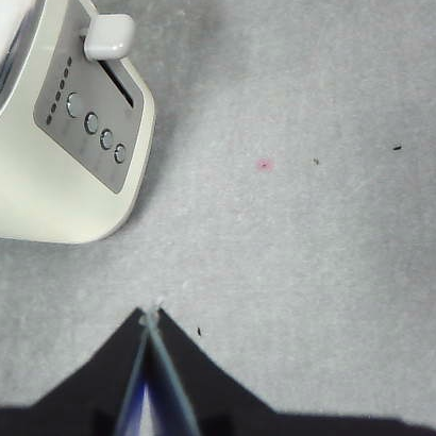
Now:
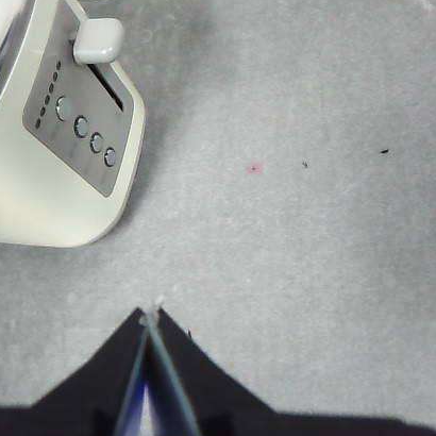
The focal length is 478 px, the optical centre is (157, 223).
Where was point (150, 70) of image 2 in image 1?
[160, 67]
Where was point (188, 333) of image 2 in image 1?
[196, 331]
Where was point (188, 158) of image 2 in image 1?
[198, 155]
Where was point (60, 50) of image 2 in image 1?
[70, 46]
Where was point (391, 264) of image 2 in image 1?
[404, 262]
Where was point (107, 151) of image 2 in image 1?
[118, 148]
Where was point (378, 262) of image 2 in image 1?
[390, 260]
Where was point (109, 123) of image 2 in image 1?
[119, 120]
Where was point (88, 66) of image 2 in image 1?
[99, 62]
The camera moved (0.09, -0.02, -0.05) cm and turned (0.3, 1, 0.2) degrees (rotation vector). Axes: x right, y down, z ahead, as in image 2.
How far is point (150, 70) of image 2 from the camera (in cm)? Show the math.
In image 1: (160, 67)
Lens distortion: small
Without the rotation = (160, 67) rotated by (-0.3, -1, -0.2) degrees = (151, 70)
Shift in x = 151 - 150 = 1 px, too small to triangulate
Depth by eye: about 41.8 cm
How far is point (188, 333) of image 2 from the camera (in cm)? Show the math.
In image 1: (196, 331)
Lens distortion: small
Without the rotation = (196, 331) rotated by (-0.3, -1, -0.2) degrees = (188, 333)
Shift in x = 188 - 188 = 0 px, too small to triangulate
Depth by eye: about 33.4 cm
